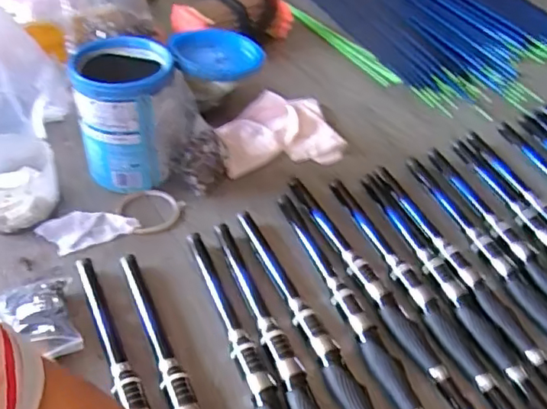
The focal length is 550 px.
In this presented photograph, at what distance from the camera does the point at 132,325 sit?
0.63m

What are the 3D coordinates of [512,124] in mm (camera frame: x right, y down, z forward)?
(399, -134, 920)

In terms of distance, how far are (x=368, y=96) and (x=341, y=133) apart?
0.16 m

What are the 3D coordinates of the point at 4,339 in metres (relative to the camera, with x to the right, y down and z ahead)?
(-0.157, 0.079, 0.321)

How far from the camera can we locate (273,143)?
0.86m

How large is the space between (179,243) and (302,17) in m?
0.61

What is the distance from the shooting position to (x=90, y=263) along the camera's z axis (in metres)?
0.66

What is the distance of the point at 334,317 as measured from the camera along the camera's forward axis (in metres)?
0.63

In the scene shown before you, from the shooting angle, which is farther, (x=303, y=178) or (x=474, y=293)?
(x=303, y=178)

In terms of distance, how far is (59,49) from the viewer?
0.94 m

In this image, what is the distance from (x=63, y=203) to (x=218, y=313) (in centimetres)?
26.7

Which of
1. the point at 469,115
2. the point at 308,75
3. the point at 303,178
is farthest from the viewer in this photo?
the point at 308,75

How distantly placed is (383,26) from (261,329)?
0.83 m

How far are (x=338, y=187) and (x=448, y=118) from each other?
30.3 cm

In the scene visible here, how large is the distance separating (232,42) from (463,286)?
0.46 meters

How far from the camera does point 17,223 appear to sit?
69.5cm

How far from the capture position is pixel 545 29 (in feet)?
3.91

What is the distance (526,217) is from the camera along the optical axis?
0.76m

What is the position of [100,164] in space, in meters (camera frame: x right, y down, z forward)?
(-0.233, -0.054, 0.741)

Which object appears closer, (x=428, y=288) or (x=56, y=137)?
(x=428, y=288)

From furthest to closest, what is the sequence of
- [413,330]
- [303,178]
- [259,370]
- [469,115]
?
1. [469,115]
2. [303,178]
3. [413,330]
4. [259,370]

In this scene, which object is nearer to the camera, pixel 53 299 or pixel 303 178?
pixel 53 299

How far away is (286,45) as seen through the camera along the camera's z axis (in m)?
1.10
